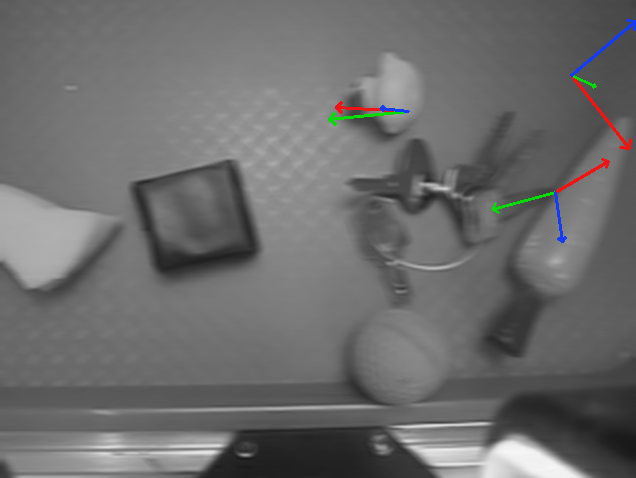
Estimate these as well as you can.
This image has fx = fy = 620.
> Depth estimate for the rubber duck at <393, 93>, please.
Looks like 30 cm.
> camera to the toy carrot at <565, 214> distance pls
It's 30 cm away.
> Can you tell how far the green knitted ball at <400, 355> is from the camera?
I'd estimate 27 cm.
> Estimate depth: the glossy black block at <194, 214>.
It's about 29 cm away.
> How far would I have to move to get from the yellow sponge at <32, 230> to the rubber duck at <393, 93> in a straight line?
Roughly 18 cm in a straight line.
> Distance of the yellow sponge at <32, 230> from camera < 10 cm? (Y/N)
N.
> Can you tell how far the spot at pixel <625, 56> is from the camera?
It's roughly 33 cm from the lens.
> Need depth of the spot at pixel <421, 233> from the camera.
31 cm, roughly.
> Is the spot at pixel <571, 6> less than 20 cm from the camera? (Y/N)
N.
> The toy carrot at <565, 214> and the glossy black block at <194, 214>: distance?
Straight line: 18 cm.
